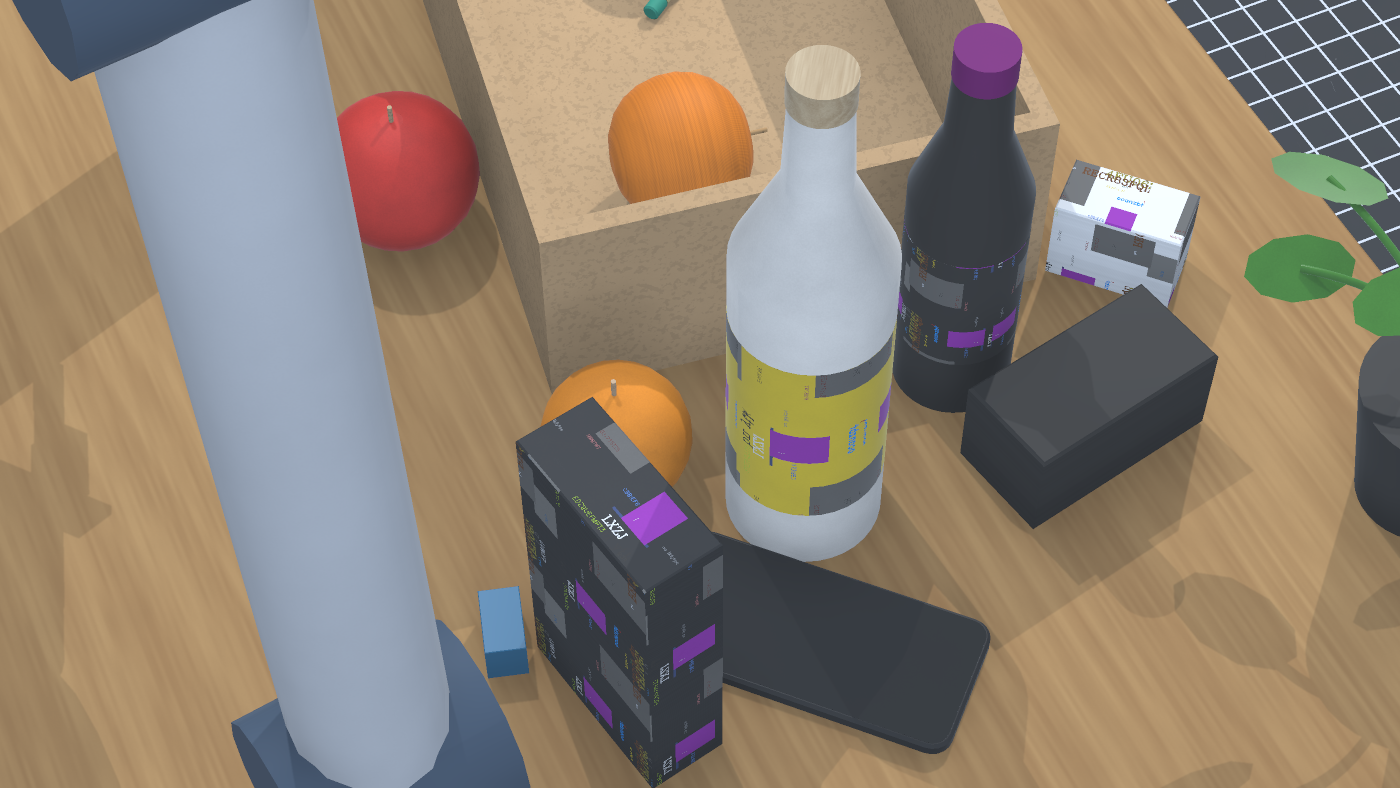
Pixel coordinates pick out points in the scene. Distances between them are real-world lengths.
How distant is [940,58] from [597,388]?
296 millimetres

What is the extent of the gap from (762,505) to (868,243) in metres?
0.179

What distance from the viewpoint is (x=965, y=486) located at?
1293mm

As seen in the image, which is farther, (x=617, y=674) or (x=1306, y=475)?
(x=1306, y=475)

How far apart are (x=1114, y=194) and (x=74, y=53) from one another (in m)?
0.739

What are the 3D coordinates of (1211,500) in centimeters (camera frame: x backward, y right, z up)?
(-128.7, 25.0, -5.2)

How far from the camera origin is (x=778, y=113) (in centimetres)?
143.5

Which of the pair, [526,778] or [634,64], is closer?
[526,778]

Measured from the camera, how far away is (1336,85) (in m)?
2.292

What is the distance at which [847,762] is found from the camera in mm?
1203

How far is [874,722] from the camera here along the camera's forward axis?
120.6cm

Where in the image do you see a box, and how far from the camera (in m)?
[624, 590], 1.080 m

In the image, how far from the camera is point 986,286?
4.066 ft

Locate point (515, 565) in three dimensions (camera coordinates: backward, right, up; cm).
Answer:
(-126.7, -8.9, -8.3)

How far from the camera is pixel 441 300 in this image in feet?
4.473

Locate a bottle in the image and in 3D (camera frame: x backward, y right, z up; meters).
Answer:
[965,230], at (-1.207, 0.122, 0.075)

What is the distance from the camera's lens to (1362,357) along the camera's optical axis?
1338 millimetres

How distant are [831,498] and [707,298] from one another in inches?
5.29

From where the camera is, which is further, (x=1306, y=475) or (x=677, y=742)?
(x=1306, y=475)
